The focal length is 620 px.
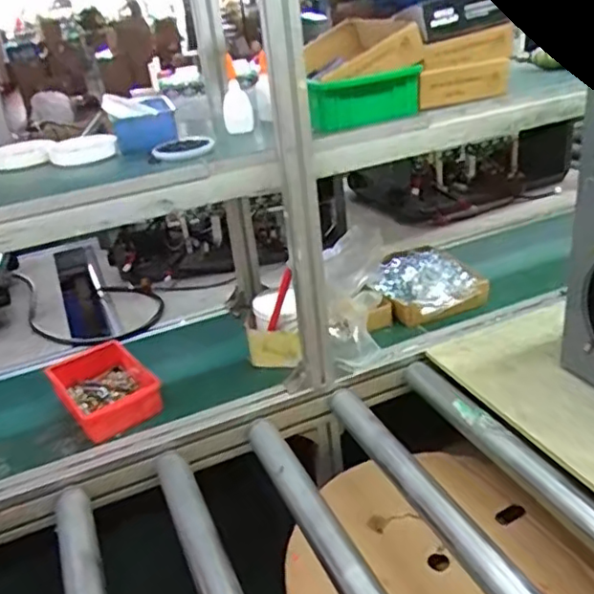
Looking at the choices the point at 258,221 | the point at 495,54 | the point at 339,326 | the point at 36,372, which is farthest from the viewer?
the point at 258,221

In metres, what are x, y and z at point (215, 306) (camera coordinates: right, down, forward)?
(-0.176, 0.021, 1.341)

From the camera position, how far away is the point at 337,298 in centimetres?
115.9

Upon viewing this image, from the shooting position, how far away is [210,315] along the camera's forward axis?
1305mm

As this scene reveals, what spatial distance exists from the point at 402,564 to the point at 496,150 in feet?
4.034

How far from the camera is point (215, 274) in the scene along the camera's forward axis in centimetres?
145.0

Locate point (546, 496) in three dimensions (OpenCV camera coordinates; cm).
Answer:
(33.3, 26.7, 82.9)

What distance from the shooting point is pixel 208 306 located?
1.375 m

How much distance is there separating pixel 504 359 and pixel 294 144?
508 mm

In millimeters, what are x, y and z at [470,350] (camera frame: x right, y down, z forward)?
(299, 92, 1071)

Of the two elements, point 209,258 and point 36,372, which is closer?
point 36,372

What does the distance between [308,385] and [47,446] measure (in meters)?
0.435

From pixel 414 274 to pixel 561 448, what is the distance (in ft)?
1.564

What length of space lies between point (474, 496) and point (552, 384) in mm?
212

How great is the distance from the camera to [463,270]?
1.231m

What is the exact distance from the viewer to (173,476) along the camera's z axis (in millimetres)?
864

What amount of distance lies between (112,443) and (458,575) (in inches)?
21.77

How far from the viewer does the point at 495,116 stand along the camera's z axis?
97.5 cm

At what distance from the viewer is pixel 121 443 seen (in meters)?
0.970

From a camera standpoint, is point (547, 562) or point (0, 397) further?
point (0, 397)

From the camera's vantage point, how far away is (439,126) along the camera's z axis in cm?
94.4

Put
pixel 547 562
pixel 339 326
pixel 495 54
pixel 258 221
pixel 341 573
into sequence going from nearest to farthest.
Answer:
1. pixel 341 573
2. pixel 547 562
3. pixel 495 54
4. pixel 339 326
5. pixel 258 221

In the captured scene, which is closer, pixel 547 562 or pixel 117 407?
pixel 547 562
